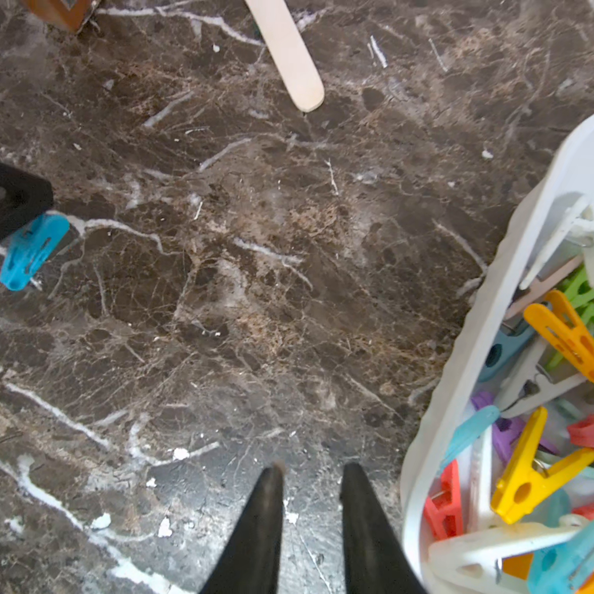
1. Imagine wiping the image blank with a sideways stroke beginning at the left border. Does the blue clothespin at column 33, row 252 vanish ahead of the centre point?
Yes
2. Which direction of camera yaw, right or left, would bring the blue clothespin at column 33, row 252 closer to the middle of the image?
Left
